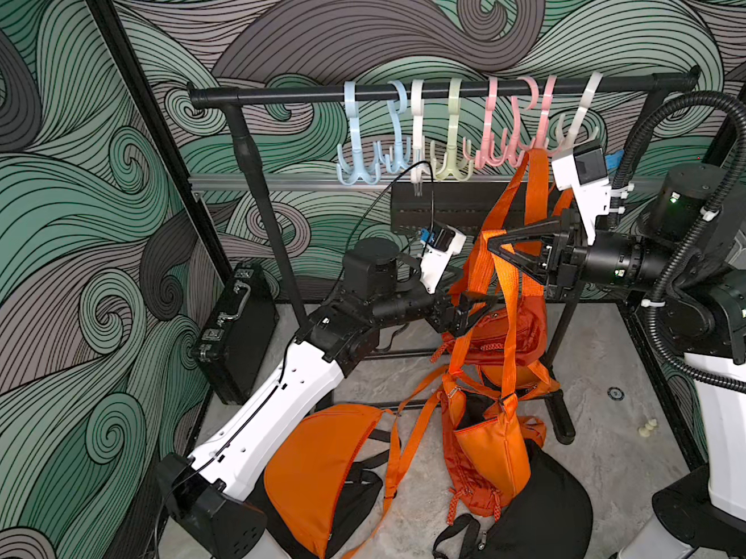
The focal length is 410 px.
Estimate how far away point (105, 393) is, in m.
0.757
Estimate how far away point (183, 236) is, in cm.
100.1
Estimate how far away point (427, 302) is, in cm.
58.6
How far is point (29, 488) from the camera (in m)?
0.605
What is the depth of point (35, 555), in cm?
61.0
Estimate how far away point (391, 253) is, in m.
0.510
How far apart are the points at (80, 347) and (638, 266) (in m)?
0.845
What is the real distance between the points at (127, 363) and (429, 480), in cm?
65.5
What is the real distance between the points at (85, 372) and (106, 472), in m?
0.191
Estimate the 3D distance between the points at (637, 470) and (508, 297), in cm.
66.3
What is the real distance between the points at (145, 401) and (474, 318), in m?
0.719
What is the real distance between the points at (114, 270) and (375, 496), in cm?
67.0
